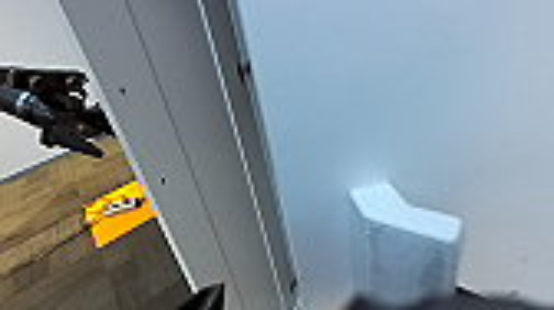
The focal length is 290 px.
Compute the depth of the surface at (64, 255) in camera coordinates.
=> ~1.78 meters
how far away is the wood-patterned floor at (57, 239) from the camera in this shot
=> ~1.93 meters
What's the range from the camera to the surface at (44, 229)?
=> ~2.06 meters
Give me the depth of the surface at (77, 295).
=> ~1.50 meters
